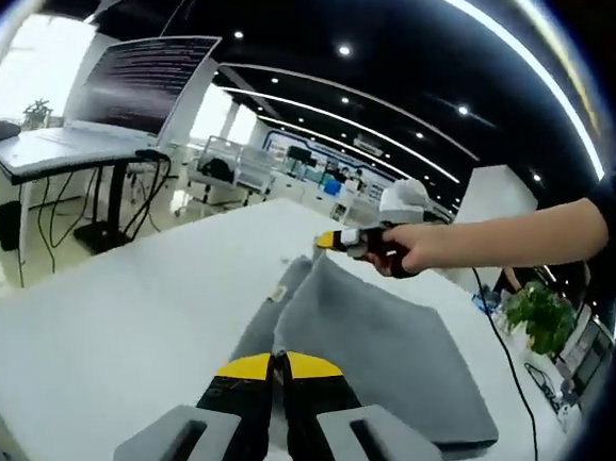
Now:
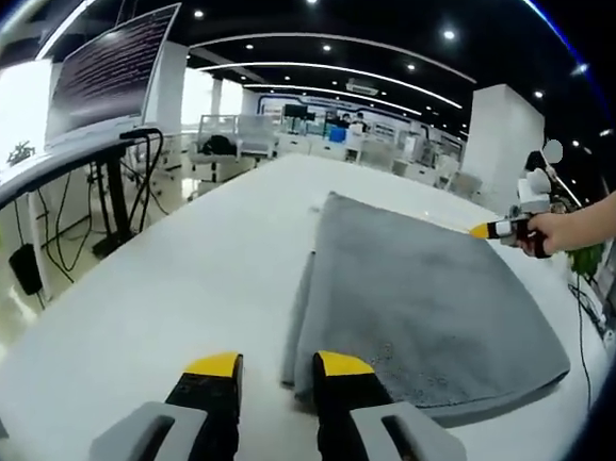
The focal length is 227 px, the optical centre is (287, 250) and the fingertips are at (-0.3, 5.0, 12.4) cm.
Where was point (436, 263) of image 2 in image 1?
[382, 326]
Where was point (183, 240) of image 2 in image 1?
[169, 260]
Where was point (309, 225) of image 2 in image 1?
[276, 273]
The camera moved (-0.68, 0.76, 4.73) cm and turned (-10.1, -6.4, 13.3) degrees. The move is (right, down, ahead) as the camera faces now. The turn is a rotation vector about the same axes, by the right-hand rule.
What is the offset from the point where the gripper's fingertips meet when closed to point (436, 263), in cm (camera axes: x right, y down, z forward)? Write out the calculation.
In image 1: (382, 326)
Lens distortion: too large to triangulate
Estimated depth ≈ 24.9 cm
Right of the camera ≈ 19.5 cm
Down from the camera ≈ 1.7 cm
From the fingertips = (right, down, depth) - fingertips = (19.5, 1.7, 24.9) - (-0.3, 5.0, 12.4) = (19.8, -3.3, 12.5) cm
Between the fingers? no
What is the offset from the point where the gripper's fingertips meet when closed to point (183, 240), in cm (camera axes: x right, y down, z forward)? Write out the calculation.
In image 1: (169, 260)
Lens distortion: too large to triangulate
Estimated depth ≈ 23.7 cm
Right of the camera ≈ -11.7 cm
Down from the camera ≈ -1.2 cm
From the fingertips = (right, down, depth) - fingertips = (-11.7, -1.2, 23.7) - (-0.3, 5.0, 12.4) = (-11.4, -6.2, 11.3) cm
Between the fingers? no
